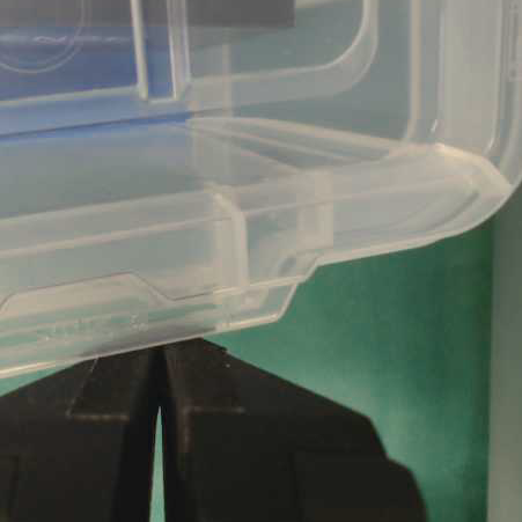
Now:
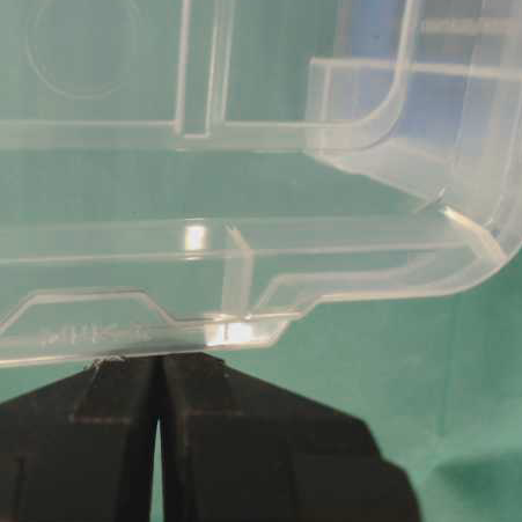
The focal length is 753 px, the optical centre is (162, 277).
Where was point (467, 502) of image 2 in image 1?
out of view
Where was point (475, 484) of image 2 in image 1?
out of view
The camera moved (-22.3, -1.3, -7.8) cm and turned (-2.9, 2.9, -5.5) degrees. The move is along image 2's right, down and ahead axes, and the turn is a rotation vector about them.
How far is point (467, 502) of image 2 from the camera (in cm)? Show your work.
Match in image 1: out of view, so can't triangulate
Estimated depth ≈ 43.4 cm
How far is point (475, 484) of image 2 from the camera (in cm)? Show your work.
Match in image 1: out of view, so can't triangulate
Estimated depth ≈ 43.2 cm
